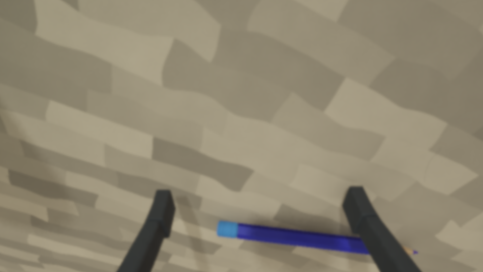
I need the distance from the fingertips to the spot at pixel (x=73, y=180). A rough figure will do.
4 in
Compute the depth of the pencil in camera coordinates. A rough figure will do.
6 in
